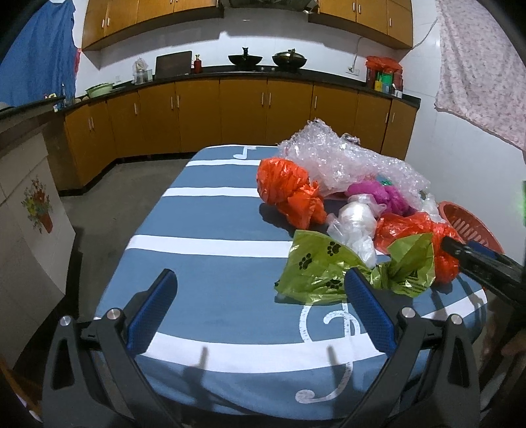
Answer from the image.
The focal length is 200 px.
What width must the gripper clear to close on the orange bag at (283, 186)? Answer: 6.0 cm
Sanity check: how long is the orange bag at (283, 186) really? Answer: 11.1 cm
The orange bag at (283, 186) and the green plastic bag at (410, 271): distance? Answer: 17.3 cm
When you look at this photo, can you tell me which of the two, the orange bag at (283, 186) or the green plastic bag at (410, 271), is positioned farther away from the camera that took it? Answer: The orange bag
